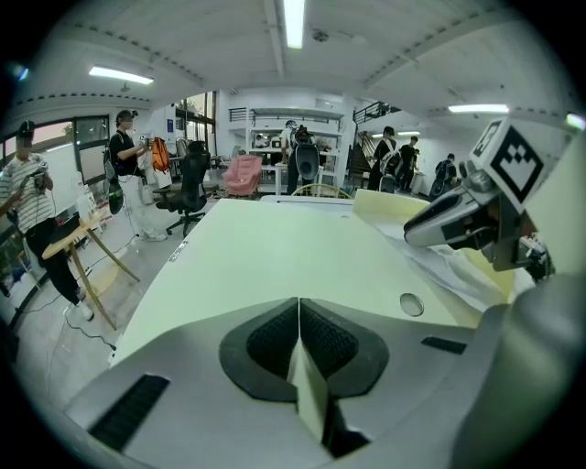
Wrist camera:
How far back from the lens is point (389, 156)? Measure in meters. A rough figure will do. I'd estimate 1.70m.
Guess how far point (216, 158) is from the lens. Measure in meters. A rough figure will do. Depth: 5.68m.
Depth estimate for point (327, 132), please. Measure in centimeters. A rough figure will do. Its depth is about 228cm.
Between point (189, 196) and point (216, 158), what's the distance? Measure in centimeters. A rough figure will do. I get 603cm.
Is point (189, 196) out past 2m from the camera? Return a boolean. false
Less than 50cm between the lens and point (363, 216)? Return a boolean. true
